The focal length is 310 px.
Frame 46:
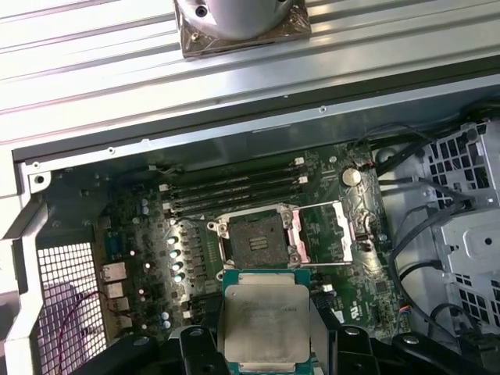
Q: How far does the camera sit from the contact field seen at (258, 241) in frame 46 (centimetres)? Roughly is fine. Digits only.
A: 34
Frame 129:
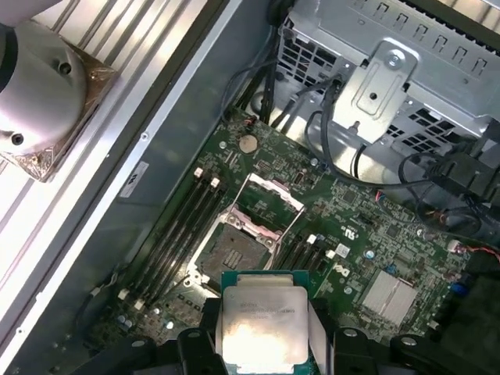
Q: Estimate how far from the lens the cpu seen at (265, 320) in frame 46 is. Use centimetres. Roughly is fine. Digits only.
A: 16
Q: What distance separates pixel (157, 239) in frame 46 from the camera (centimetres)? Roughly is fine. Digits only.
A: 34
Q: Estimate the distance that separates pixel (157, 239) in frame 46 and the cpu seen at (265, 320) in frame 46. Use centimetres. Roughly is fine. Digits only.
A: 22
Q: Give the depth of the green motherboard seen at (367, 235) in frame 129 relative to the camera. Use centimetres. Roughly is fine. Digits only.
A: 33
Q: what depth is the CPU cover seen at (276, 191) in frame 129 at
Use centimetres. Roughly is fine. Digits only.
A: 33
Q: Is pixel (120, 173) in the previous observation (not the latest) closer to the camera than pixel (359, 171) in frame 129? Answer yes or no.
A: yes
